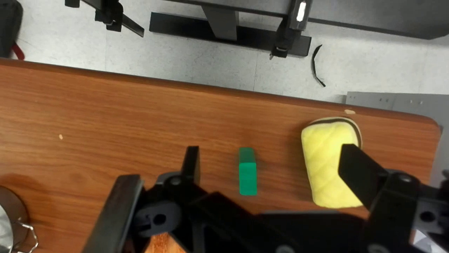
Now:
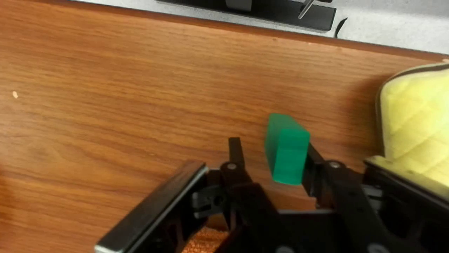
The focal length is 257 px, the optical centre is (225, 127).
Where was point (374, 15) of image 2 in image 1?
[345, 42]
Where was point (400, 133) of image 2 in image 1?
[311, 160]
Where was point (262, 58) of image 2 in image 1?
[230, 110]
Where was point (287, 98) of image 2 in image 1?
[248, 136]
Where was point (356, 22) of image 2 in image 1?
[330, 48]
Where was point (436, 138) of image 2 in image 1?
[329, 164]
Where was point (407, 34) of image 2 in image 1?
[375, 58]
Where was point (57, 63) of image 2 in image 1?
[91, 115]
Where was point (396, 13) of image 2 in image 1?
[364, 40]
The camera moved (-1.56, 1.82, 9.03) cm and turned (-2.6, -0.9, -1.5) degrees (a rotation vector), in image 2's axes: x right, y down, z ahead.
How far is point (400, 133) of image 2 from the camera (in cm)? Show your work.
Match in image 1: (311, 160)
Lens distortion: small
Without the rotation = (311, 160) rotated by (2.6, 0.9, 1.5) degrees = (314, 151)
Shift in x = 314 - 400 = -86 px
Pixels from centre = 314 - 225 = 89 px
Depth = (focal length * move right - pixels from centre * move ahead) / shift = (257 * (-1.56) - 89 * 9.03) / (-86) = (-400.92 - 803.67) / (-86) = -1204.59 / (-86) = 14.0 cm
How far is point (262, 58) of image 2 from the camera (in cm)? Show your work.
Match in image 1: (230, 110)
Lens distortion: small
Without the rotation = (230, 110) rotated by (2.6, 0.9, 1.5) degrees = (235, 98)
Shift in y = 98 - 58 = 40 px
Pixels from centre = 98 - 127 = -29 px
Depth = (focal length * move down - pixels from centre * move ahead) / shift = (257 * 1.82 - (-29) * 9.03) / 40 = (467.74 - (-261.87)) / 40 = 729.61 / 40 = 18.2 cm
